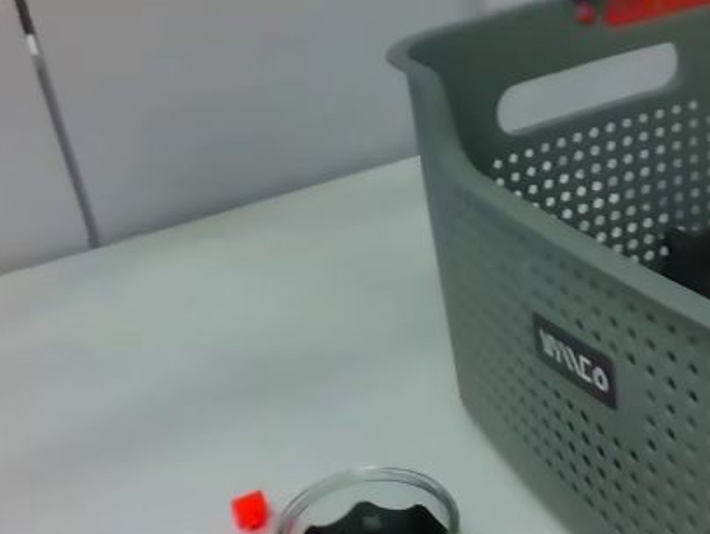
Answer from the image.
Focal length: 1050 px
Less than 80cm from the camera: is that where the surface at column 553, row 30 is?
(A) No
(B) Yes
B
What's the distance to the surface at column 232, row 503 from the camera position?
(A) 51.9cm
(B) 89.6cm
(C) 154.7cm
A
distance camera the surface at column 548, row 428
(A) 45.6cm
(B) 98.0cm
(C) 21.2cm
(D) 9.9cm
A
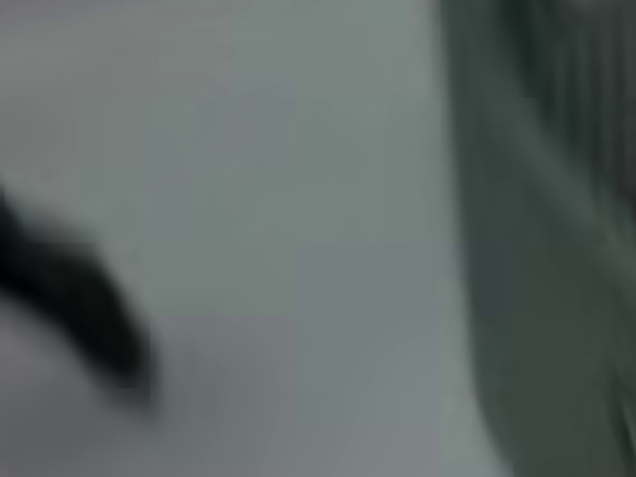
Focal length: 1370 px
Less than 91cm from the camera: is that where the surface at column 51, row 271 is?
(A) Yes
(B) No
A
What's the distance to the surface at column 434, row 414 from the camera position?
(A) 100.1cm
(B) 53.1cm
(C) 28.1cm
B
distance camera the surface at column 223, row 275
(A) 60.2cm
(B) 28.8cm
A
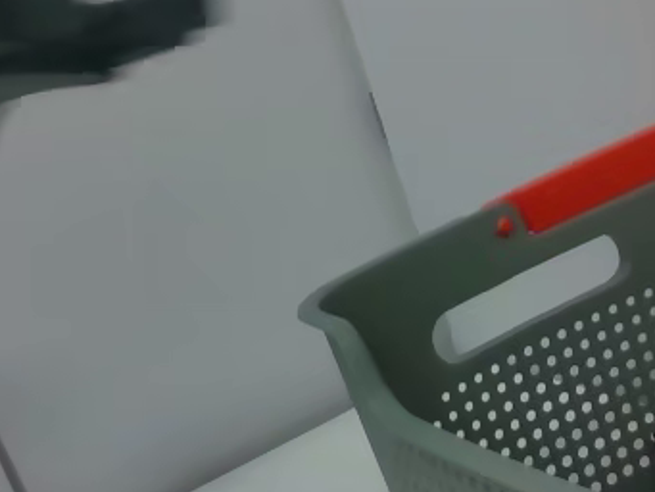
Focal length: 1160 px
Less than 40cm from the camera: is that where the surface at column 461, row 206 is?
(A) No
(B) Yes
A
What's the distance to the surface at column 561, row 231 from the camera position?
(A) 59.0cm
(B) 124.0cm
(C) 260.6cm
A
distance camera the surface at column 563, row 356
(A) 101.3cm
(B) 59.6cm
(C) 292.7cm
(D) 172.2cm
B
